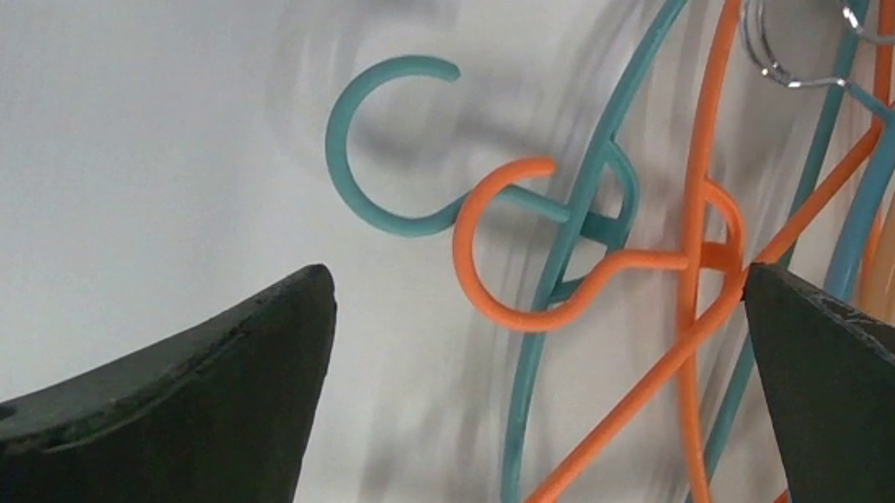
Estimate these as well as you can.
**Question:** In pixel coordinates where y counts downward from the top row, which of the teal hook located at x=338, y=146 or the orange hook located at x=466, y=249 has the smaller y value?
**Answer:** the teal hook

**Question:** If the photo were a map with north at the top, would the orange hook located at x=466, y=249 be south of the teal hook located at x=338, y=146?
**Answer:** yes

